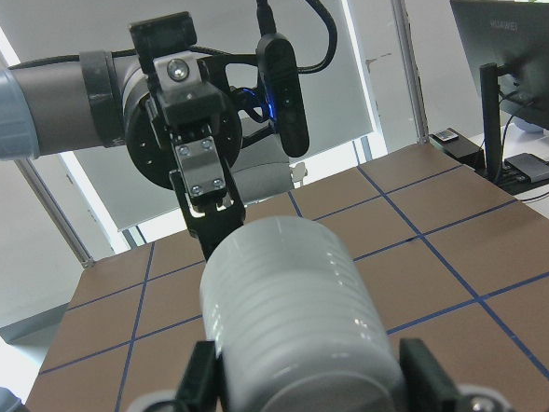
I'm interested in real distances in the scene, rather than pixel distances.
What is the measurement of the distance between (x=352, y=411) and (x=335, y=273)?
48 millimetres

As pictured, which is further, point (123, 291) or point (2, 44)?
point (2, 44)

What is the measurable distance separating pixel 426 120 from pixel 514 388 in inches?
37.83

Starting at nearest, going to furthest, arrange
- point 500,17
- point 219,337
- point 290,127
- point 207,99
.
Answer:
point 219,337 < point 207,99 < point 290,127 < point 500,17

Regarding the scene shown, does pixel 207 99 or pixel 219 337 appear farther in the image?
pixel 207 99

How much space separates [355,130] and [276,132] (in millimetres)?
2514

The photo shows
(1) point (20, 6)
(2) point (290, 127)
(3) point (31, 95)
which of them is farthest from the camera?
(1) point (20, 6)

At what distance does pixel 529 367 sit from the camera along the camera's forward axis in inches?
25.31

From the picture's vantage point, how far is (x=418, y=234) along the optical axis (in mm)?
1010

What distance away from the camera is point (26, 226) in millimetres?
2715

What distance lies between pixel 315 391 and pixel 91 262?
1459mm

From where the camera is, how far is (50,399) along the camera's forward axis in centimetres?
93.8

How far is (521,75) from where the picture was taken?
1055mm

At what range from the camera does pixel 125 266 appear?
1.360 m

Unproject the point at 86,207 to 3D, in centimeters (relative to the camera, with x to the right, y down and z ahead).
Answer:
(-114.4, 0.8, 264.0)

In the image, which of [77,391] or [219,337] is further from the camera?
[77,391]

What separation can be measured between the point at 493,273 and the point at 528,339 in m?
0.168

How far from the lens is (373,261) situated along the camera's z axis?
97.7 cm

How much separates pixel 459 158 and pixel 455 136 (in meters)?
0.146

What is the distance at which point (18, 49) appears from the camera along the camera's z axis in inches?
84.86

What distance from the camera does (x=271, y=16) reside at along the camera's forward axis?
297mm

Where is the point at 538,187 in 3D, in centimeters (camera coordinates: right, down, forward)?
(68.7, -4.7, 112.3)

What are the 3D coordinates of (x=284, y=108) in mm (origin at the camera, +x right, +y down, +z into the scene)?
(7, -71, 315)
